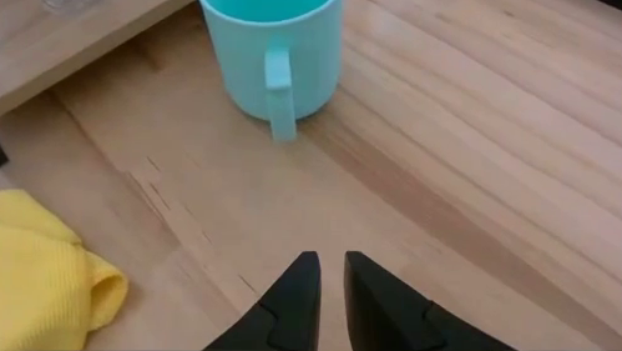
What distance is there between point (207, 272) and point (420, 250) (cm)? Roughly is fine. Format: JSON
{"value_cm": 13}
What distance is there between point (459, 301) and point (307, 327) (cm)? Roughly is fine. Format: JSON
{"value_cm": 19}
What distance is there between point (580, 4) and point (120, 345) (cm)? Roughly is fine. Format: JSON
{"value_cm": 44}
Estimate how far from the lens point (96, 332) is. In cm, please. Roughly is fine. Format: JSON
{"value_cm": 22}
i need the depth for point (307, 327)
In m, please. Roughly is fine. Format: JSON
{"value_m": 0.06}
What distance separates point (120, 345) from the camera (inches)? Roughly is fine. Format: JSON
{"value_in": 8}
